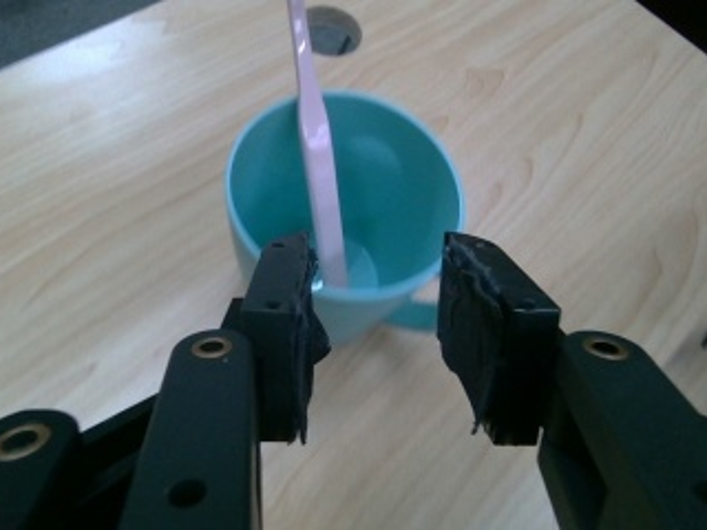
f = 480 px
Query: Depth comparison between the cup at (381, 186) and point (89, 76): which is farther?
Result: point (89, 76)
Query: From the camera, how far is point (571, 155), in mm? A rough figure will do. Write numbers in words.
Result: three hundred thirty-nine millimetres
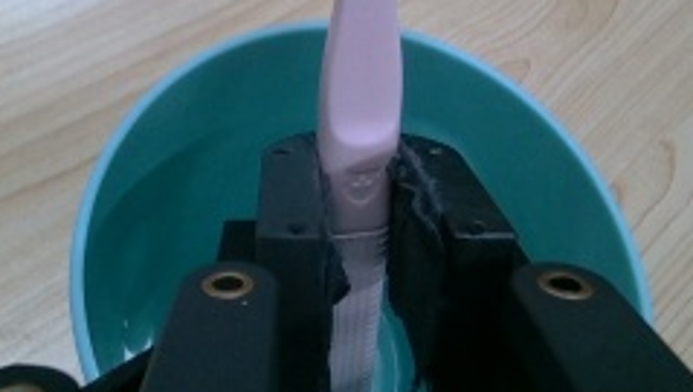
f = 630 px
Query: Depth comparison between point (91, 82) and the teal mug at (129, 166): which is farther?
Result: point (91, 82)
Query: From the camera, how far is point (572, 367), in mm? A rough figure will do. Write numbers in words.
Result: sixty-four millimetres
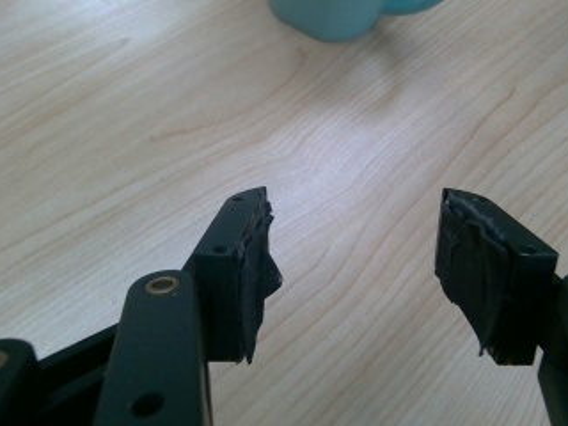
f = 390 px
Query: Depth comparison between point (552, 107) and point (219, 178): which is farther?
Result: point (552, 107)
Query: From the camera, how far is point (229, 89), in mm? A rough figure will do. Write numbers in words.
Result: two hundred seven millimetres
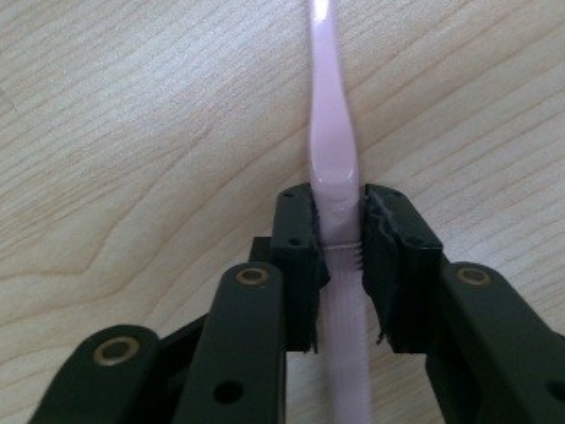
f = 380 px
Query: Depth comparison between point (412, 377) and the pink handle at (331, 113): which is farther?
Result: point (412, 377)
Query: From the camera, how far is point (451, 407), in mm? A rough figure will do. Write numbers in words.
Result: sixty-eight millimetres
